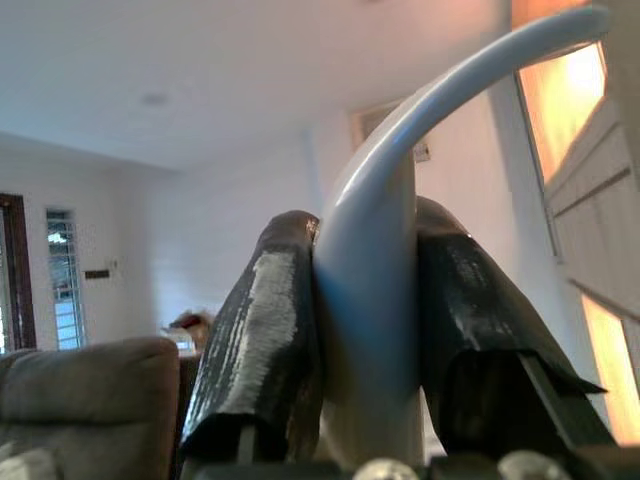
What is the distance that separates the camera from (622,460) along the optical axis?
0.097 meters

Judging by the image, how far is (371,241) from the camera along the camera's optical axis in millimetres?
66

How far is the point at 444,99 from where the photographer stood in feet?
0.203

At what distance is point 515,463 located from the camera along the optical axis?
0.067 m

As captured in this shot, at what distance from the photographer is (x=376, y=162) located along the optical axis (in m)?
0.064

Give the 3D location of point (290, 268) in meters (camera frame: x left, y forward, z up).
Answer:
(0.005, 0.066, -0.005)

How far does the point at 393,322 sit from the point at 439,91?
0.124 feet

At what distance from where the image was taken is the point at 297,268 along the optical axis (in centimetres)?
6.6

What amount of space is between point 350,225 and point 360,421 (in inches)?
1.45

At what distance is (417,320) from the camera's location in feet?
0.229

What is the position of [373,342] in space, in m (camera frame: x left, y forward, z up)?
(-0.009, 0.069, -0.018)

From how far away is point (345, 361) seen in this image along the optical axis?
0.071 m

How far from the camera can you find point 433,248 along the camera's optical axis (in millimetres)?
69

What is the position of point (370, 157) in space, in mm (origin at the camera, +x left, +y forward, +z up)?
(-8, 65, 12)

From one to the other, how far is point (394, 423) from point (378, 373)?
11 millimetres
